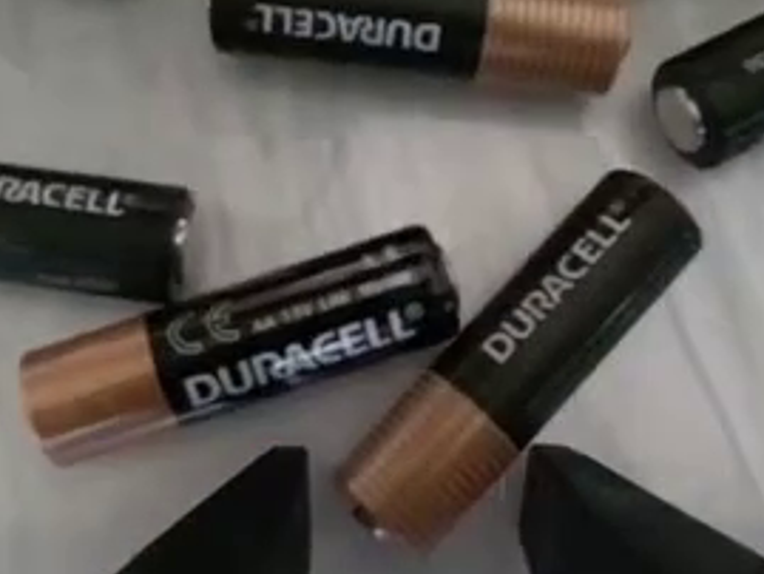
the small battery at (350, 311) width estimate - 12 mm
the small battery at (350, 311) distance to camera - 94 mm
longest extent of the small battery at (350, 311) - 44 mm
